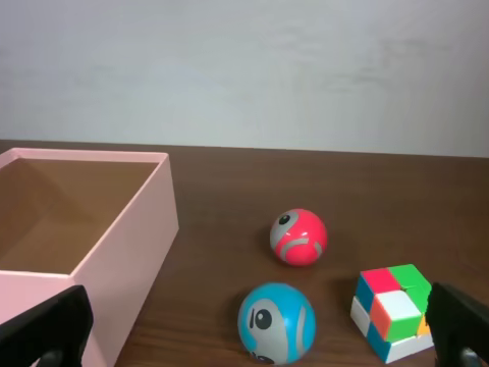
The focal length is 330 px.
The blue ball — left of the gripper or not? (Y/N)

N

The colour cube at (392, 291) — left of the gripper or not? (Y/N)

N

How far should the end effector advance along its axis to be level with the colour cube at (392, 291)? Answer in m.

0.129

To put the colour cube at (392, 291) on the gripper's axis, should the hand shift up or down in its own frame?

down

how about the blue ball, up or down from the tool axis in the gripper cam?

down

